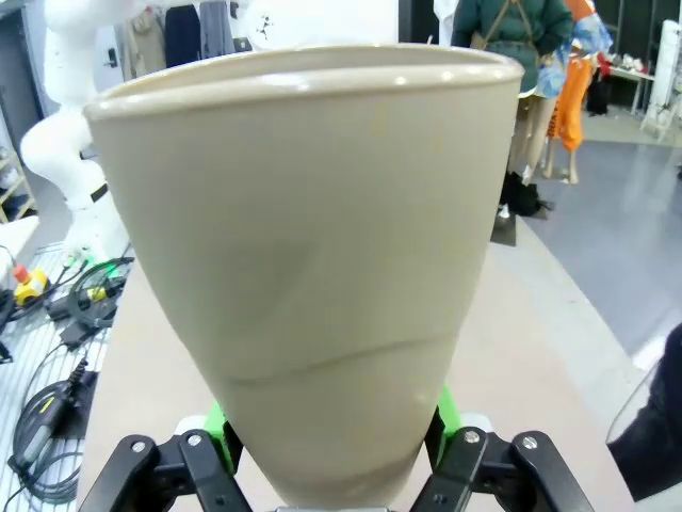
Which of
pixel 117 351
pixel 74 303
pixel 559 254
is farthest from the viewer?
pixel 559 254

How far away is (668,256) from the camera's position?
1.85 m

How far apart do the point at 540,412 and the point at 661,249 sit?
2408 mm

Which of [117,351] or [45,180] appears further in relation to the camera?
[45,180]

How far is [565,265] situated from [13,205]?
13.519 ft

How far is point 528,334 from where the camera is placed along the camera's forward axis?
46.6 centimetres

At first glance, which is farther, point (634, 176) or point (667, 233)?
point (634, 176)

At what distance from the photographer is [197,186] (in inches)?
2.16

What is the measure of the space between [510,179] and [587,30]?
103.4 cm

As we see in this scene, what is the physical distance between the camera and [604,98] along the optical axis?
3604 mm

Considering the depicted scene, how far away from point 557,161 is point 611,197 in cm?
57.4

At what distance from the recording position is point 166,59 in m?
3.02

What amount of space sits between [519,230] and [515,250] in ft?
0.65

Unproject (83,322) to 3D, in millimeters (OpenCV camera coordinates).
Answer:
(-533, 105, 663)

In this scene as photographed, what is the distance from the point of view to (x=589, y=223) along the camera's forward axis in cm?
210.9

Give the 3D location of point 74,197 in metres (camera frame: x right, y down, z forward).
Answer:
(-0.597, -0.162, 0.699)

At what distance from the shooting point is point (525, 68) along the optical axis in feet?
4.86

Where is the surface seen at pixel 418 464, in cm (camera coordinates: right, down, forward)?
(7.5, 19.4, 35.0)

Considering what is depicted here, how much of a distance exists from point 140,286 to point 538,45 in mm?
1937

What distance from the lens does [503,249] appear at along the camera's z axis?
195.9 centimetres

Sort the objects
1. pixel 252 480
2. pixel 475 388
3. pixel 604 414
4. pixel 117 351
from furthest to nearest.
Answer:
pixel 604 414
pixel 117 351
pixel 475 388
pixel 252 480

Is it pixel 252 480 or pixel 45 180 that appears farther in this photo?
pixel 45 180

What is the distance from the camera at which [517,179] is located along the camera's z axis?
7.087 feet
